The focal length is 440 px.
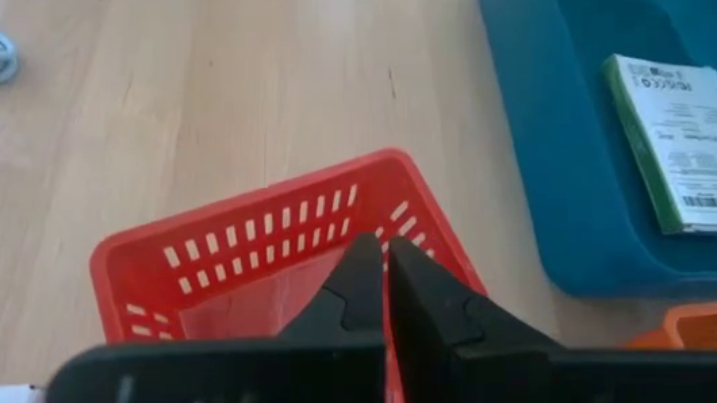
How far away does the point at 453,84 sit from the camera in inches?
10.41

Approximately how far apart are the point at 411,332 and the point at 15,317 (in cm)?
16.5

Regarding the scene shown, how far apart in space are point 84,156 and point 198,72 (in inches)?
2.77

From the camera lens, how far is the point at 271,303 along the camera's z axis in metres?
0.186

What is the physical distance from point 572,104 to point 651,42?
0.192 meters

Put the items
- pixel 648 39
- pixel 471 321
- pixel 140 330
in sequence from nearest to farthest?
pixel 471 321
pixel 140 330
pixel 648 39

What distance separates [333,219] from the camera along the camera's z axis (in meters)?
0.182

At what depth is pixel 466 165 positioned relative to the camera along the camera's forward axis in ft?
0.792

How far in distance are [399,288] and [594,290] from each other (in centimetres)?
15.2

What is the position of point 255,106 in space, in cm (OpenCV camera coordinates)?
(-5.4, -5.0, 22.8)

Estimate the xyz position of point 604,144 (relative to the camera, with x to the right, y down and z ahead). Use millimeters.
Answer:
(101, -24, 179)

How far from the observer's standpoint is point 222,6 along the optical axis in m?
0.252

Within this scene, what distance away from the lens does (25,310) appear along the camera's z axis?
16.7 cm

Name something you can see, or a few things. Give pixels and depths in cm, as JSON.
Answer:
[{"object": "red basket", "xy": [248, 268], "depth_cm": 17.8}]

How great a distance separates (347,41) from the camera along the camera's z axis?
0.857 feet

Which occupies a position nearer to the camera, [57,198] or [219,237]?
[219,237]

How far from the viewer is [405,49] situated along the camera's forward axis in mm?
268

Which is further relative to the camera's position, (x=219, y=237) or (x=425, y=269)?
(x=219, y=237)
